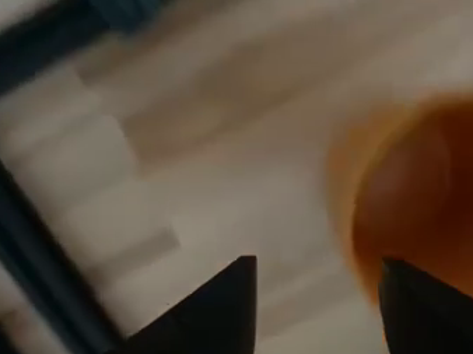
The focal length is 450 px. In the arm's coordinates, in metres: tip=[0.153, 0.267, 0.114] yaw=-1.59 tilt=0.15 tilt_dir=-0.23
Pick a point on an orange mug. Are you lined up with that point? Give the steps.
Orange mug: at (466, 189)
Where the gripper would land: (297, 188)
Gap right in the image ≈ 0.084 m
Gap up in the image ≈ 0.001 m
Image right, in the arm's axes = (cos(yaw), sin(yaw)) = (cos(-1.59), sin(-1.59)) = (-0.019, -1.000)
Image up, in the arm's axes = (-sin(yaw), cos(yaw)) = (1.000, -0.019)
Move = gap right × image right + gap up × image up = 0.084 × (-0.019, -1.000) + 0.001 × (1.000, -0.019) = (-0.001, -0.084) m
Goal = tip + move = (0.153, 0.267) + (-0.001, -0.084) = (0.152, 0.183) m
Length of the move = √((-0.001)² + (-0.084)²) = 0.084 m
Lined up (within 0.02 m)? 0.084 ≥ 0.02, so no
